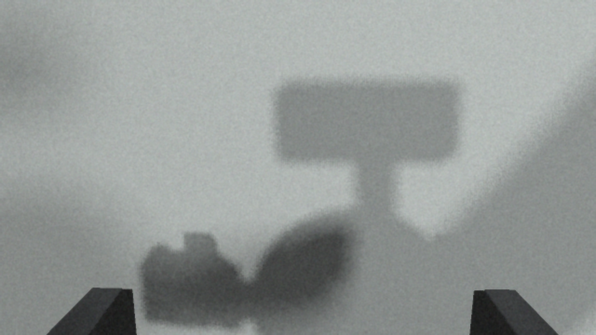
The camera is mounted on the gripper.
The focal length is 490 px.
[request] is point 62,289 more distant from the lens than point 591,12
[reply] yes
[request] In this picture, how far from the camera is point 110,128? Tell me briefly.
[reply] The distance from the camera to point 110,128 is 17.4 cm.
[request] How far off is point 358,325 from whoever took this picture? Tell me briefly.
[reply] Seen from the camera, point 358,325 lies at a depth of 19.4 cm.
[request] what is distance of point 409,162 to the camera
Tell me briefly.
[reply] Along the camera's viewing axis, point 409,162 is 17.6 cm out.
[request] Is point 85,118 out past 7.7 cm from the camera?
[reply] yes
